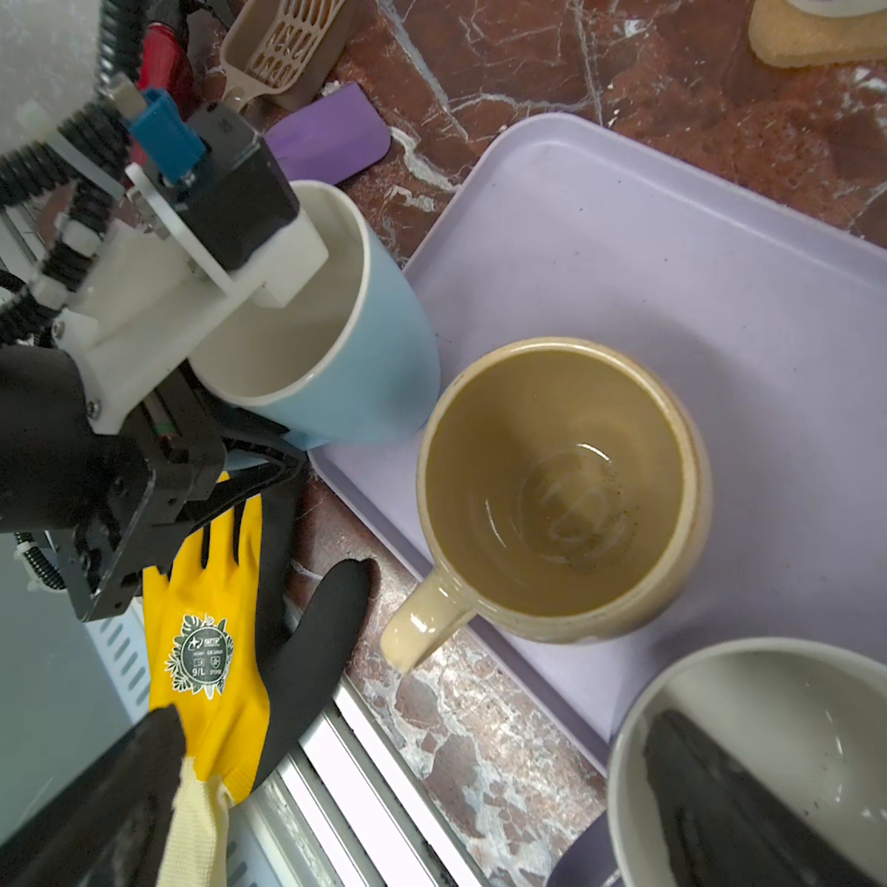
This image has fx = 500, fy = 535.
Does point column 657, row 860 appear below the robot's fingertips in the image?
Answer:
Yes.
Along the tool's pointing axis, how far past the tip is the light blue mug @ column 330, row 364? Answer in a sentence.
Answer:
The forward distance from the fingertips along the tool axis to the light blue mug @ column 330, row 364 is 0.099 m.
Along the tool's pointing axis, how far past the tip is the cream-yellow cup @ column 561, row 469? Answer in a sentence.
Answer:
The forward distance from the fingertips along the tool axis to the cream-yellow cup @ column 561, row 469 is 0.138 m.
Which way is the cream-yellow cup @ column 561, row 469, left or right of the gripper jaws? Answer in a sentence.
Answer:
For alignment with the cream-yellow cup @ column 561, row 469, the direction of travel is right.
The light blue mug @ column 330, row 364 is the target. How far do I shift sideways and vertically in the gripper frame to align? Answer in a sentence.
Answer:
The sideways and vertical offset from the gripper's axis to the light blue mug @ column 330, row 364 is 0.023 m to the left and 0.035 m up.
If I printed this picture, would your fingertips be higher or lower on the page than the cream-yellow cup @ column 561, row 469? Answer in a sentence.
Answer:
In the picture, the fingertips appear lower than the cream-yellow cup @ column 561, row 469.
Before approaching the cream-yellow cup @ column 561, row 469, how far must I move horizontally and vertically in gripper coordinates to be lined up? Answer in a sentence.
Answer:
To center the cream-yellow cup @ column 561, row 469 on the tool axis, the gripper moves 0.073 m to the right and 0.025 m down.
